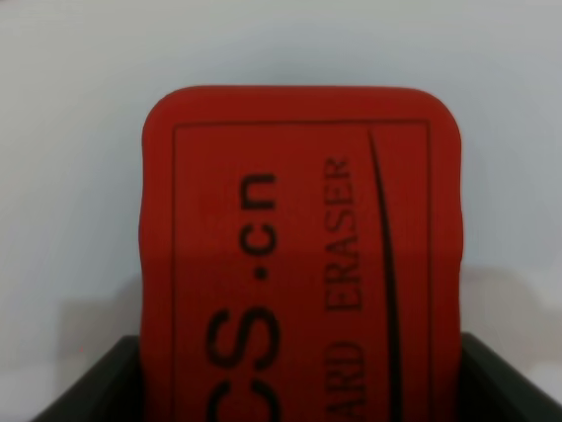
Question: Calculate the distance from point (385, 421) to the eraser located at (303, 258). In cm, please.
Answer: Around 2.9 cm, point to point.

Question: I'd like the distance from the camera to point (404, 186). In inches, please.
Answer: Its depth is about 3.7 in.

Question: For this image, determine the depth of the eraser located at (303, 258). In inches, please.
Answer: Somewhere near 3.6 in.

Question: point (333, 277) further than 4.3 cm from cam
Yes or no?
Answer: yes

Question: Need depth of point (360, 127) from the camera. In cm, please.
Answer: I'd estimate 9.3 cm.

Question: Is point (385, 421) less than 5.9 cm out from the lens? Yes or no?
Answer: no

